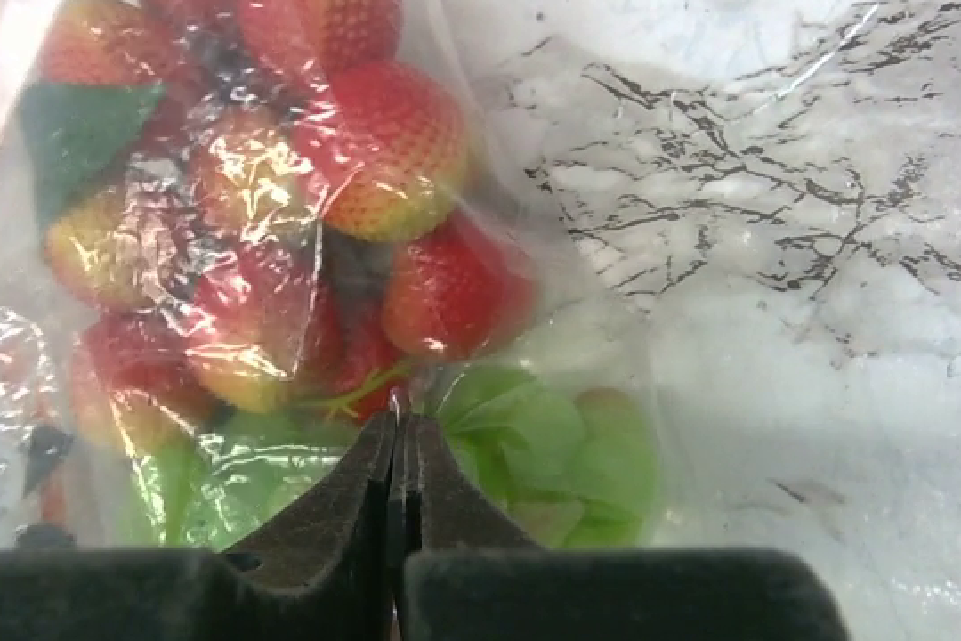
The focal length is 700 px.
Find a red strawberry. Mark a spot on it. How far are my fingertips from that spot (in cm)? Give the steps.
Where the fingertips would meet: pixel (400, 424), depth ~ 14.9 cm
Red strawberry: pixel (461, 282), depth ~ 15.1 cm
Ahead = object depth - fingertip depth = 15.1 - 14.9 = 0.2 cm
Right of the fingertips ~ 1.3 cm
Down from the fingertips ~ -3.0 cm
Total distance = sqrt(ahead**2 + right**2 + down**2) = sqrt(0.2**2 + 1.3**2 + (-3.0)**2) = 3.3 cm
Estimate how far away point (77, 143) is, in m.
0.158
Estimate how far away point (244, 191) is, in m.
0.148
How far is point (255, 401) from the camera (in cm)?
15.5
